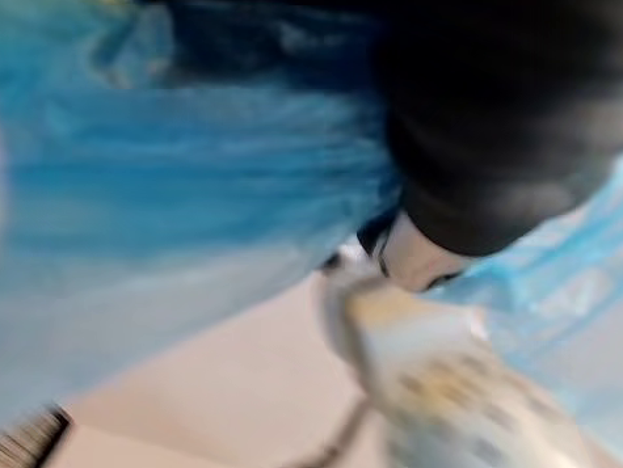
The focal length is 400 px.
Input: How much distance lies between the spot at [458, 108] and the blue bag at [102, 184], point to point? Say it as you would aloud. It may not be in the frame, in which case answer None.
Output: Ten centimetres.
